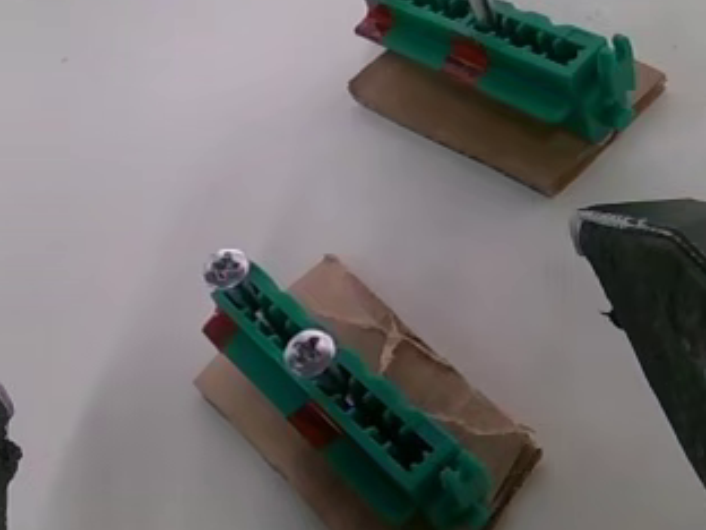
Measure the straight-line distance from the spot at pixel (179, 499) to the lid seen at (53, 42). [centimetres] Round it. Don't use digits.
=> lid not visible
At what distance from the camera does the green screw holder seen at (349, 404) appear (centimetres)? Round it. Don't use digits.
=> twelve centimetres
